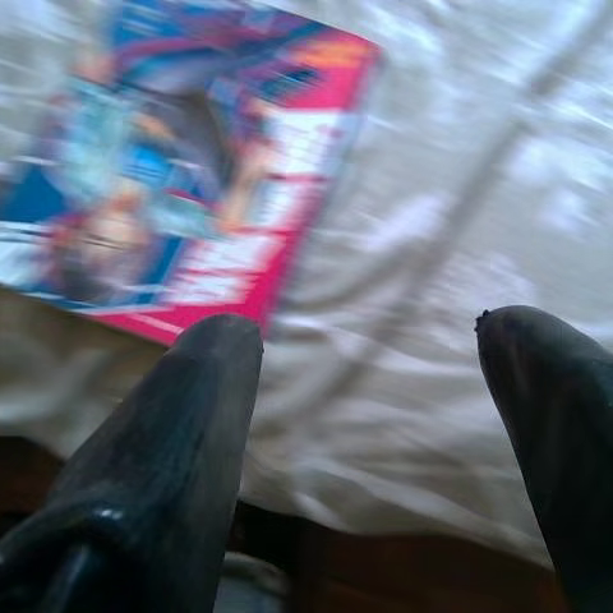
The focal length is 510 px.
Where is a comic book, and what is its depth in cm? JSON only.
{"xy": [181, 165], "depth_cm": 30.1}
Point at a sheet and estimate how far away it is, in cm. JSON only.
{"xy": [565, 158], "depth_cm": 35.6}
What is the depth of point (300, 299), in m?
0.307
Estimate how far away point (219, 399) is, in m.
0.071
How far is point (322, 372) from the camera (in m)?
0.308
